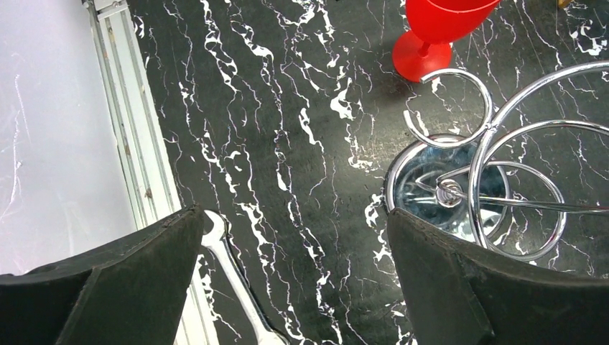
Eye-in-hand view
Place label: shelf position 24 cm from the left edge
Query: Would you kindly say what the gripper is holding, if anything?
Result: It isn't holding anything.
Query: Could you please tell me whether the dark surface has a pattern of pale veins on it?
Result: Yes, pale veins run across the dark surface.
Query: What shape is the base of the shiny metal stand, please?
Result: The base of the metal stand is round.
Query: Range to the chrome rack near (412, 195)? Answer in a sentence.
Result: It's 39.7 centimetres away.
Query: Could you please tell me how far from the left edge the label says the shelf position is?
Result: 24 cm
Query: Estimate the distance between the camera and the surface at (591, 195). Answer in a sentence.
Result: That's 36.7 centimetres.
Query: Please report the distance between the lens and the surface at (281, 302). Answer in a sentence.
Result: The surface at (281, 302) sits about 41.0 centimetres away.
